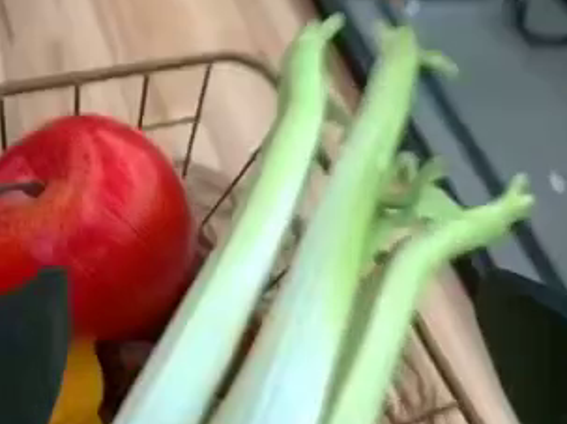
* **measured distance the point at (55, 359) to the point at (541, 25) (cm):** 239.3
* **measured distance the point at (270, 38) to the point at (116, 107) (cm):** 14.4
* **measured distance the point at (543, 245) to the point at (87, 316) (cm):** 165.7
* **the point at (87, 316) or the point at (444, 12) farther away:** point at (444, 12)
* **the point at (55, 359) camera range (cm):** 9.4
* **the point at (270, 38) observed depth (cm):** 46.6
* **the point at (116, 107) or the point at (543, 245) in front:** point at (116, 107)
